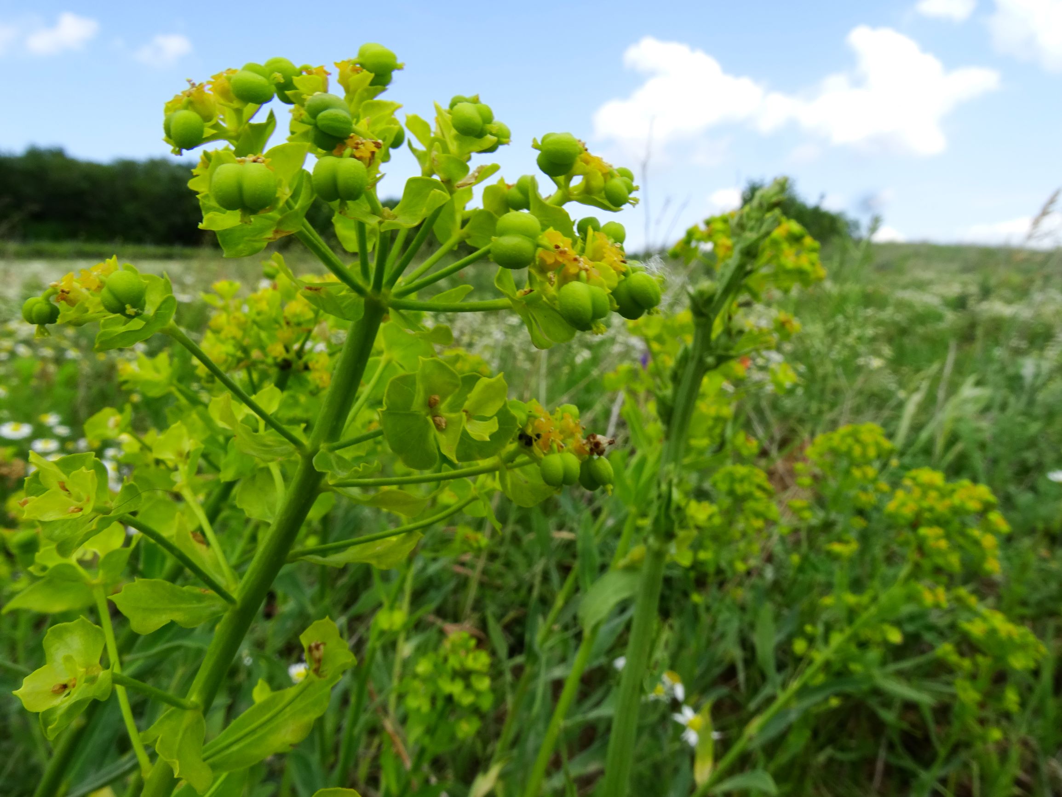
**How far into the scene is the green seed capsule at [243, 186], counting from the camera?
Options: 3.8 cm | 10.4 cm | 6.3 cm**
6.3 cm

**length the branching flower stem at [232, 385] please**
1.6 cm

**Tell me how wide the branching flower stem at [232, 385] is.**
0.1 cm

**how far away is the branching flower stem at [232, 385] from the camera in this shot
Options: 26.7 cm | 51.0 cm | 13.9 cm | 7.3 cm**
7.3 cm

**Kindly provide the distance between the green seed capsule at [243, 186] and the branching flower stem at [232, 385].**
1.8 cm

